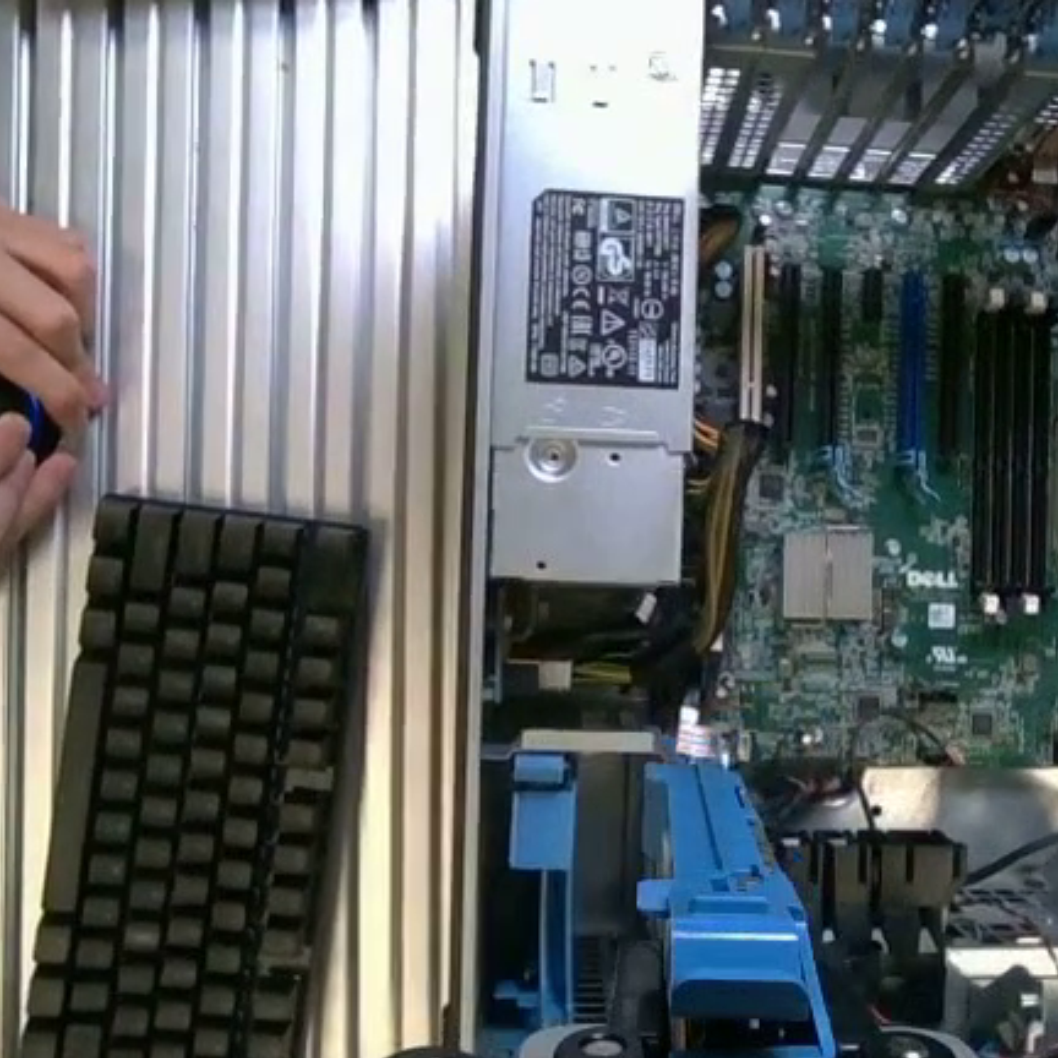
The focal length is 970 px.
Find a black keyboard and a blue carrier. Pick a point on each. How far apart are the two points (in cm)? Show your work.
Black keyboard: at (192, 809), depth ≈ 43.6 cm
Blue carrier: at (718, 917), depth ≈ 11.8 cm
Offset in the image plane ≈ 22.6 cm
Depth offset = 43.6 - 11.8 = 31.8 cm
Straight-line distance = sqrt(offset in the image plane^2 + depth offset^2) = sqrt(22.6^2 + 31.8^2) = 39.0 cm
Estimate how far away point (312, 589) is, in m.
0.448
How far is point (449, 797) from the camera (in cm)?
48.1
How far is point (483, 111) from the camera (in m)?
0.313
